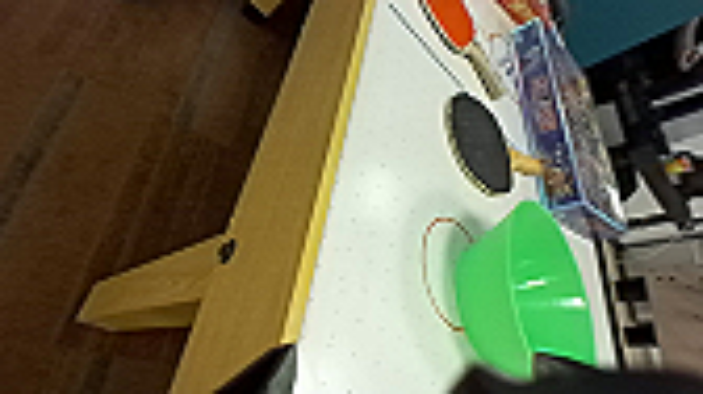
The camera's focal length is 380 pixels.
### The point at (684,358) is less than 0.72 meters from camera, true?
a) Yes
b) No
b) No

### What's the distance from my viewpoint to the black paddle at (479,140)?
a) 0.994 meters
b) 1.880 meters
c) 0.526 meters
c) 0.526 meters

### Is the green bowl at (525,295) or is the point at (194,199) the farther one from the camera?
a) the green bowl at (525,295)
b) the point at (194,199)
b) the point at (194,199)

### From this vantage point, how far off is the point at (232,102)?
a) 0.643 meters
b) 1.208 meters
b) 1.208 meters

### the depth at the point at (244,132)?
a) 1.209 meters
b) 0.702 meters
a) 1.209 meters

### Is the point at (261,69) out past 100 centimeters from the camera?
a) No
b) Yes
b) Yes

